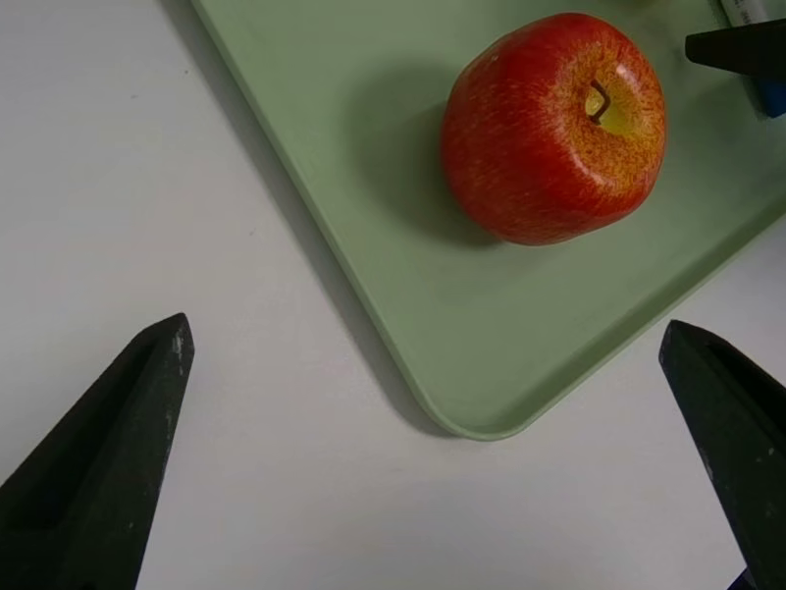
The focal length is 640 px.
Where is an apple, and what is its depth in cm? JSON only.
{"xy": [553, 119], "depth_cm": 20.1}
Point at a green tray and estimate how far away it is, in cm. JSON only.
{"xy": [501, 317], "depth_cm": 26.8}
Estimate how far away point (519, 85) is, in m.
0.201
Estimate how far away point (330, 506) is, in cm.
23.6
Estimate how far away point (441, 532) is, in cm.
25.3
